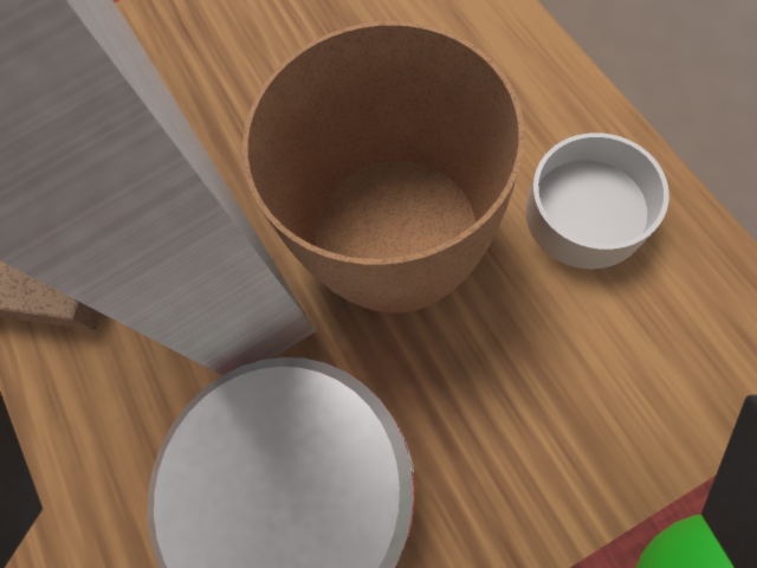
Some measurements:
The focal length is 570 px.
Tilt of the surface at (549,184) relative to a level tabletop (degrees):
1
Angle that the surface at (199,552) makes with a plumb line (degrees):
90
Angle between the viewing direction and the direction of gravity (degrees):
20
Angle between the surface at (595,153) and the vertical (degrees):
1
